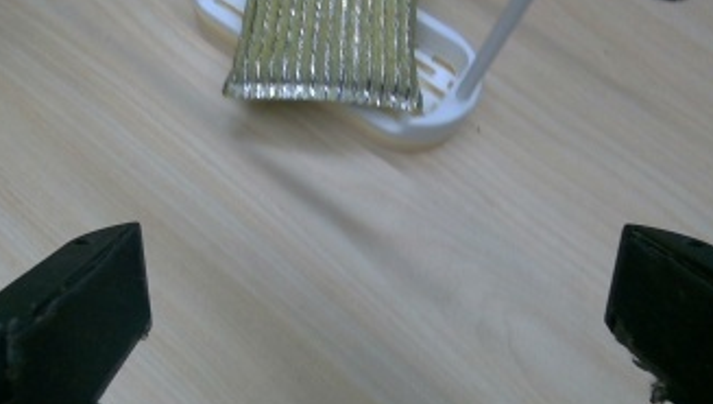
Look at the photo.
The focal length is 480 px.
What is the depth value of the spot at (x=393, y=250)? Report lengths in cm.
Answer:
around 22.9 cm
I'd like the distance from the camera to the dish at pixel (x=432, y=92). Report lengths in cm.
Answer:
around 24.6 cm
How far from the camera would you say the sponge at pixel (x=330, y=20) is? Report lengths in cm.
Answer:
around 22.4 cm
